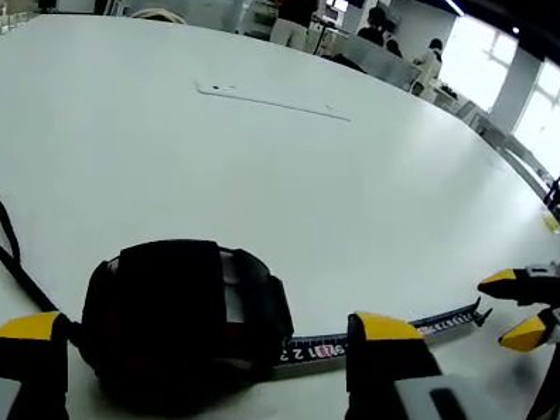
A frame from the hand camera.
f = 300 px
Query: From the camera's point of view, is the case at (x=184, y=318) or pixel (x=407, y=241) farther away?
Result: pixel (x=407, y=241)
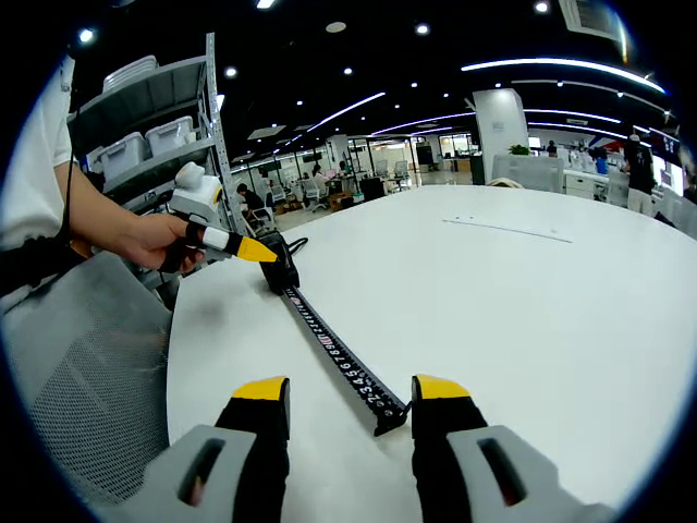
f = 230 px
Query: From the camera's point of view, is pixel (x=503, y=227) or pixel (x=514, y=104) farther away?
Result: pixel (x=514, y=104)
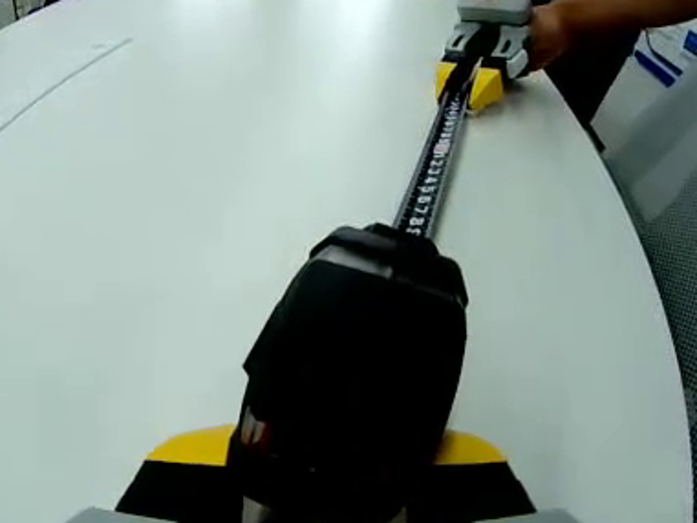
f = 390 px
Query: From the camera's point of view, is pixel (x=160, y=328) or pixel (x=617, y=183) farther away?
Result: pixel (x=617, y=183)
